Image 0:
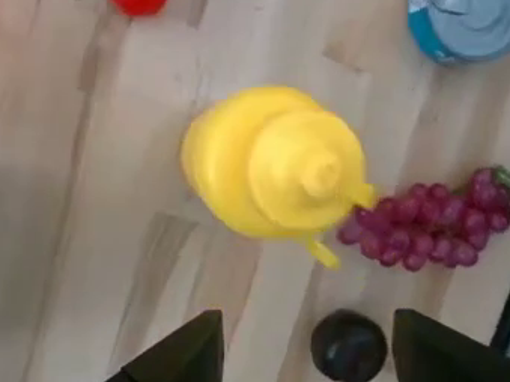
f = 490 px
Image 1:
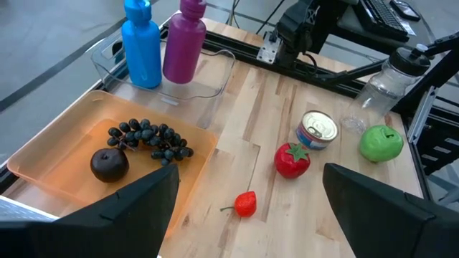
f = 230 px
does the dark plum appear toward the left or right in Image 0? Right
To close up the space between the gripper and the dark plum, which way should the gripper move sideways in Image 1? Left
